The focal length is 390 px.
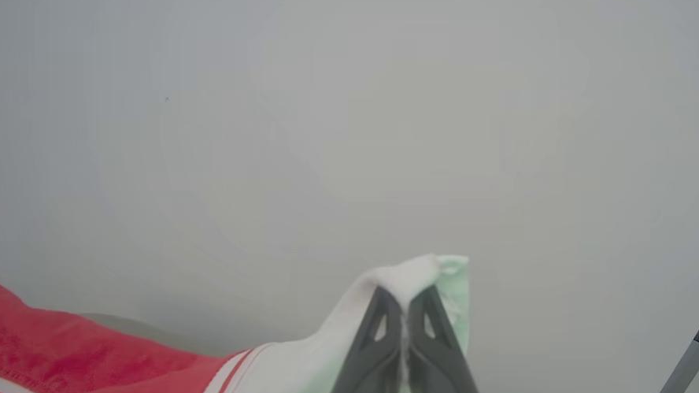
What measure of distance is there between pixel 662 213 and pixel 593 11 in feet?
0.784

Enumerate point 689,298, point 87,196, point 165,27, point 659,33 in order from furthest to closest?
point 87,196, point 165,27, point 689,298, point 659,33

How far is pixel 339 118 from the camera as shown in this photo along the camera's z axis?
513mm

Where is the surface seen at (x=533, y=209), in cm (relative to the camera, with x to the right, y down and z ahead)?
(22.8, 1.6, 46.1)

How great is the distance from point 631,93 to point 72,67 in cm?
75.4

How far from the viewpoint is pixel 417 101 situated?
469 millimetres

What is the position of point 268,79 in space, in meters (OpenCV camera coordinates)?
(-0.101, -0.151, 0.529)

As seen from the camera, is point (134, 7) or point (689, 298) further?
point (134, 7)

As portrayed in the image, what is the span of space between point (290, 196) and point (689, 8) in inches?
20.15

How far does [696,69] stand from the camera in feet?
1.152

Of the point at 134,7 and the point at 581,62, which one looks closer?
the point at 581,62

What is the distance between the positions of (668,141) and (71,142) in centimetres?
85.4

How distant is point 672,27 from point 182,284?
801 mm

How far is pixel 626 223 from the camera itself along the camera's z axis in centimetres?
42.5

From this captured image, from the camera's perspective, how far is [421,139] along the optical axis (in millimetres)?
482

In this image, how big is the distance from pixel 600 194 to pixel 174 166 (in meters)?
0.600

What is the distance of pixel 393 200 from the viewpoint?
0.527 metres

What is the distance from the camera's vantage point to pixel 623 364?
49.6 cm

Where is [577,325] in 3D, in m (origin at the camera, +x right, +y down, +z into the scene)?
(0.316, 0.179, 0.498)

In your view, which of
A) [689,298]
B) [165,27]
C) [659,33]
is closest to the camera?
[659,33]

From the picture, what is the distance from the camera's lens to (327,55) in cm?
49.0

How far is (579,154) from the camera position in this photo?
0.419 meters
